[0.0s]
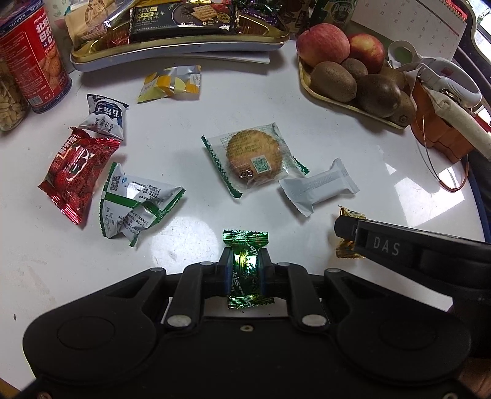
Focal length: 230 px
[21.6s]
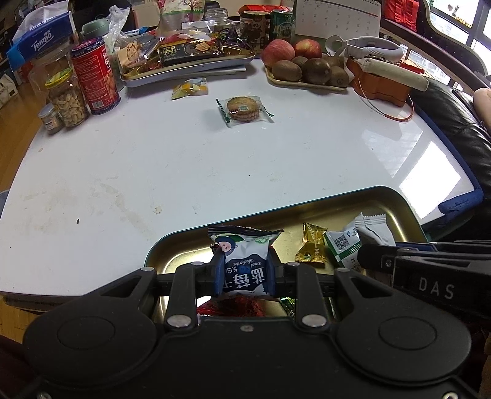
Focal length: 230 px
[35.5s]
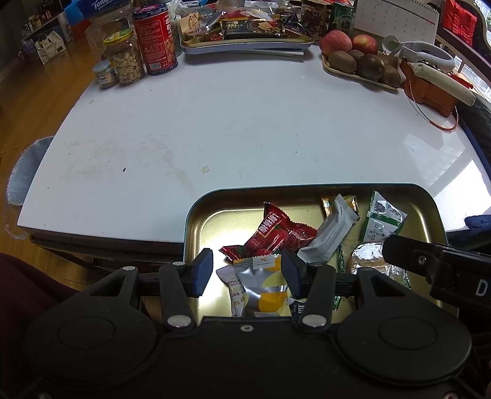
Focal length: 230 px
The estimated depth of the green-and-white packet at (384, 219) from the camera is 21.9 cm.
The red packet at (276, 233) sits 20.9 cm from the camera.
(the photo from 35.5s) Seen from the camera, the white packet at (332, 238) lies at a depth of 21.7 cm.
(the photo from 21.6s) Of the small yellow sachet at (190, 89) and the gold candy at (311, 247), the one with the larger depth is the small yellow sachet.
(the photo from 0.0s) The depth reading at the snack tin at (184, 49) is 22.6 cm.
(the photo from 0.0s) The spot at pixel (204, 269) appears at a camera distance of 10.5 cm.
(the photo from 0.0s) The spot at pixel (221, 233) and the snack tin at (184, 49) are 22.0 cm apart.
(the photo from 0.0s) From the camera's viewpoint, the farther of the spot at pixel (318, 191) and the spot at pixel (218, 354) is the spot at pixel (318, 191).
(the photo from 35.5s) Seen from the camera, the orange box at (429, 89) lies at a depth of 35.4 cm.
